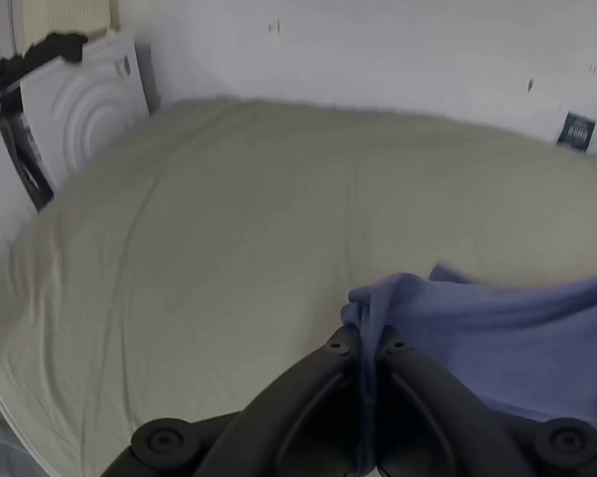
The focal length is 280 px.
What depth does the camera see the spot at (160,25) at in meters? Roughly 0.898 m.
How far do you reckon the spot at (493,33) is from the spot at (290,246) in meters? Roughly 0.963 m.
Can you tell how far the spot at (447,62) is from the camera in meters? Roughly 0.734 m.
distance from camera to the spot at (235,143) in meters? Roughly 0.705 m.
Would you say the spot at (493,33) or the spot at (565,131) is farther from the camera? The spot at (565,131).
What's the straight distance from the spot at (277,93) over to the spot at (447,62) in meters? Roughly 0.659 m.
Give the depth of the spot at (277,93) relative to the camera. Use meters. Roughly 1.013 m.
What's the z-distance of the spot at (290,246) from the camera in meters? Roughly 0.461 m.
